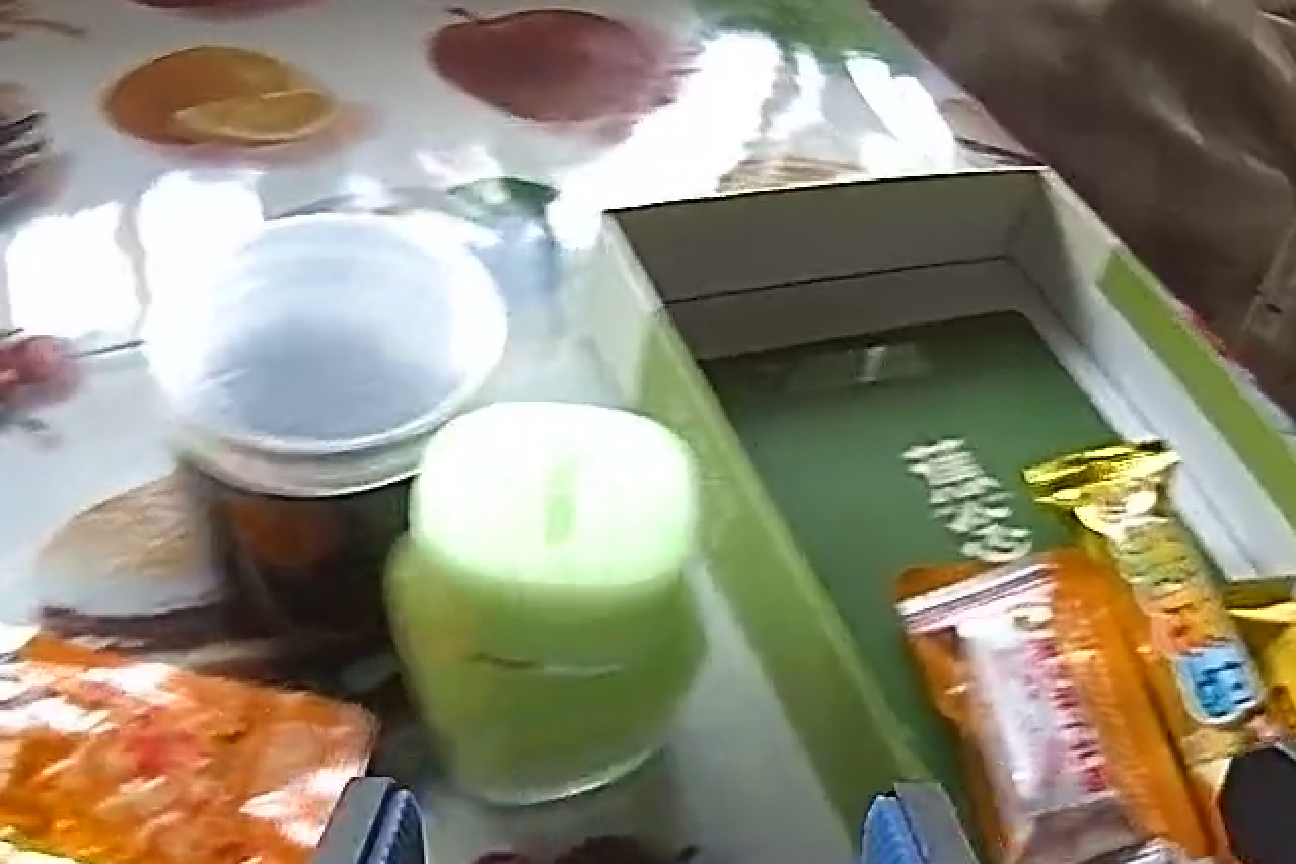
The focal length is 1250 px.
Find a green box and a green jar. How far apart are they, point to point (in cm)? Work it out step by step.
Green box: pixel (846, 234), depth ≈ 34.2 cm
Green jar: pixel (542, 599), depth ≈ 19.6 cm
Gap across the image ≈ 11.7 cm
Depth gap = 34.2 − 19.6 = 14.6 cm
Distance = √(gap across the image² + depth gap²) = √(11.7² + 14.6²) = 18.7 cm
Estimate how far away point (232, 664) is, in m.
0.250
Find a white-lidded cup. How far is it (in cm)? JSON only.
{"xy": [339, 355], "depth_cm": 22.9}
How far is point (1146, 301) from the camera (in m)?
0.327
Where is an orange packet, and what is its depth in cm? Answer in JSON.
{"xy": [157, 761], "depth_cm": 22.5}
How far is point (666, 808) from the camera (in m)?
0.243
